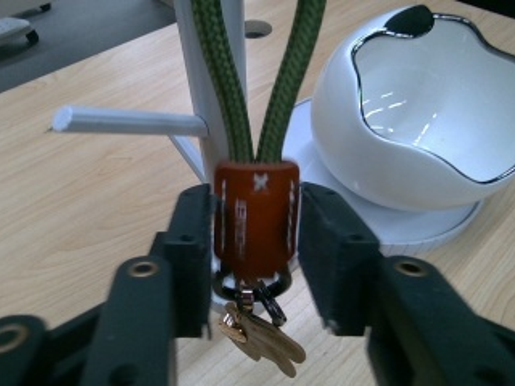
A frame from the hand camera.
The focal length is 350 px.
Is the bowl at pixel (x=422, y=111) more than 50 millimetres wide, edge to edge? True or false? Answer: True
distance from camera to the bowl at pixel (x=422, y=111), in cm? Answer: 26.5
